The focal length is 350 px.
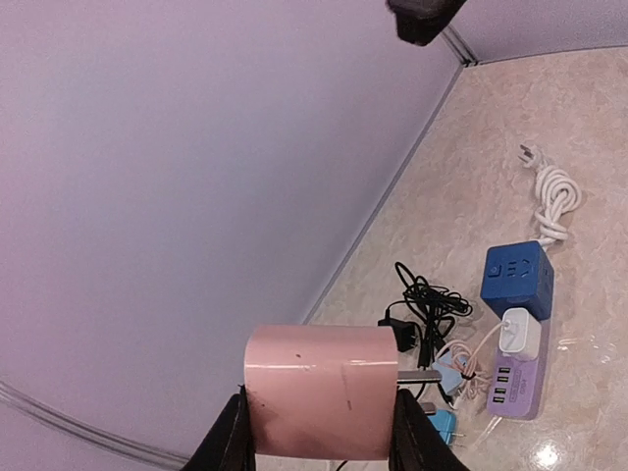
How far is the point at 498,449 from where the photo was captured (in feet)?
0.90

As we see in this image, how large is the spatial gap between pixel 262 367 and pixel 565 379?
33.6cm

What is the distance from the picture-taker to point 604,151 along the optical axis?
0.34 m

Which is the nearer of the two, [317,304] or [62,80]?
[62,80]

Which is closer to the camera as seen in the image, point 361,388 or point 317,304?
point 361,388

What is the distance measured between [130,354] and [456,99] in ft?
2.77

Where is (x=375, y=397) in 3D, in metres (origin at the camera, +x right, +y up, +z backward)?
(0.016, -0.044, -0.086)

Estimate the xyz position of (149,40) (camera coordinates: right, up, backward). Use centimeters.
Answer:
(-28.2, 33.3, -48.1)

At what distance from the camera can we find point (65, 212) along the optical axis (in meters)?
0.48

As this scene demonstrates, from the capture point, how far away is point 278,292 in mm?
671

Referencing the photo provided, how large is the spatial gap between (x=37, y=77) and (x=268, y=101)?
16.72 inches

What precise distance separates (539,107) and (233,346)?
716 millimetres

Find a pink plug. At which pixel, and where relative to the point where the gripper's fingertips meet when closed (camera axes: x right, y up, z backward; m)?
[319, 388], offset (0.000, 0.010, 0.008)

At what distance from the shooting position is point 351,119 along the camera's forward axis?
661mm

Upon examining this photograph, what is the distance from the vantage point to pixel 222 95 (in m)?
0.55

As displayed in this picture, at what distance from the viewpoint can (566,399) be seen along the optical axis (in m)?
0.25

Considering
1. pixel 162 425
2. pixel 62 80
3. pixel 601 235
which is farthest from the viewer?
pixel 162 425

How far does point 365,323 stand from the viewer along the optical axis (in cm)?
54.2

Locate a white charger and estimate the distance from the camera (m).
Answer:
(519, 334), 0.268 m
